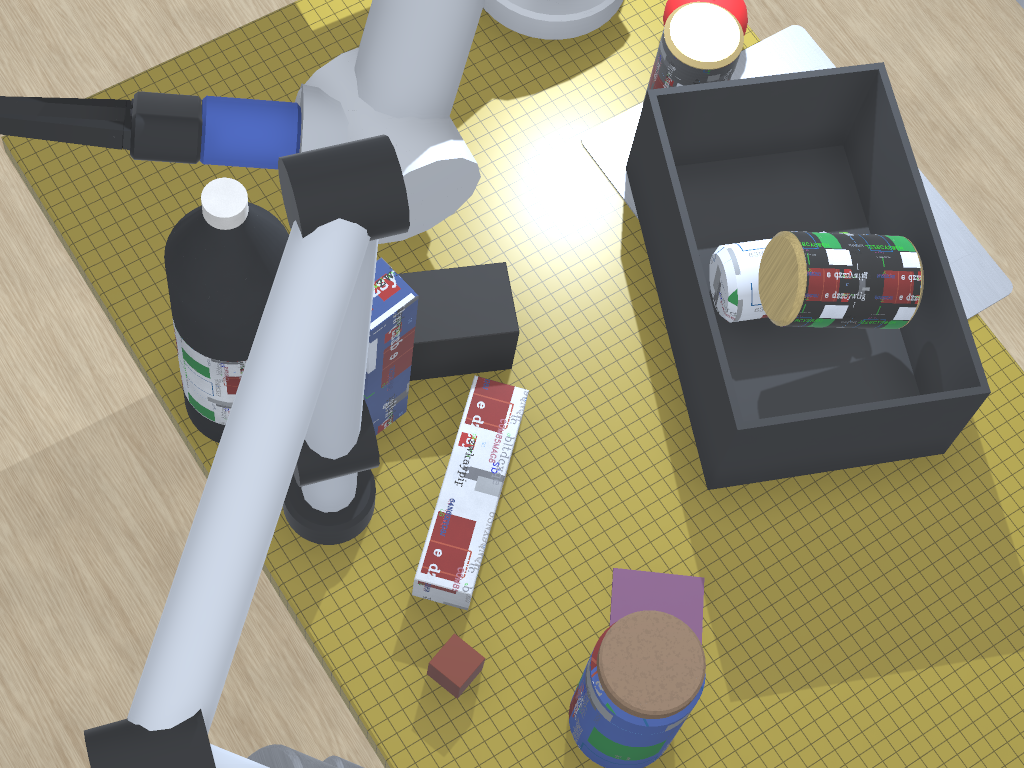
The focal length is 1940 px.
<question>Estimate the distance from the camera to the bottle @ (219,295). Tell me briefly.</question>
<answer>About 1.30 m from the camera.</answer>
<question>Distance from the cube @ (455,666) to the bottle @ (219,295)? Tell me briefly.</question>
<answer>roughly 0.34 m</answer>
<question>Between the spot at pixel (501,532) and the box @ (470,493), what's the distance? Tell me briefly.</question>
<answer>Estimated: 0.05 m.</answer>
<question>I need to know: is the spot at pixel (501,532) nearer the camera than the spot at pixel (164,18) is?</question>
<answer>Yep.</answer>
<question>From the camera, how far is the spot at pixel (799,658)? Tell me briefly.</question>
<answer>Roughly 1.49 m from the viewpoint.</answer>
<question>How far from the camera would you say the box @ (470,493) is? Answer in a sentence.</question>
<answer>I'd estimate 1.48 m.</answer>
